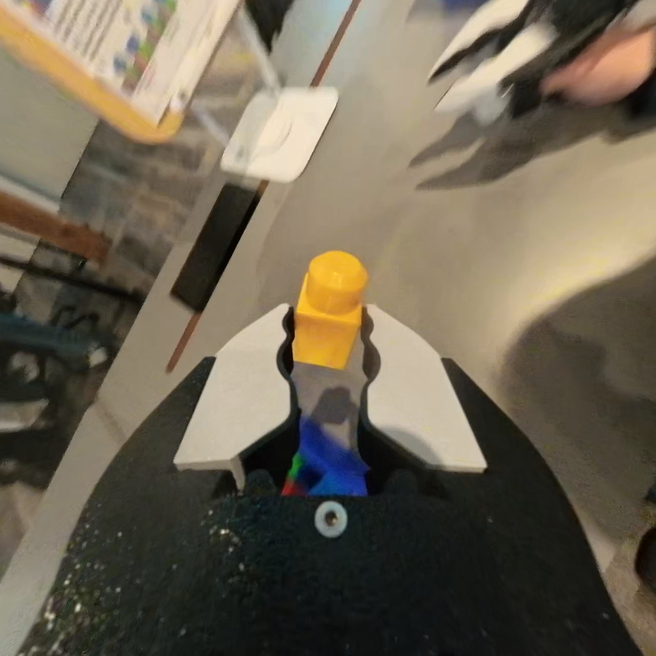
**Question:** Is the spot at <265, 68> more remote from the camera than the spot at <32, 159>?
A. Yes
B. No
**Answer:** B.

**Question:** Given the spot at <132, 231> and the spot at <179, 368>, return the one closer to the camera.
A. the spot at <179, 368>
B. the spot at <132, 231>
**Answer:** A.

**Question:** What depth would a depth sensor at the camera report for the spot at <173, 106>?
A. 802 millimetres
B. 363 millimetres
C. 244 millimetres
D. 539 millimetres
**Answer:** B.

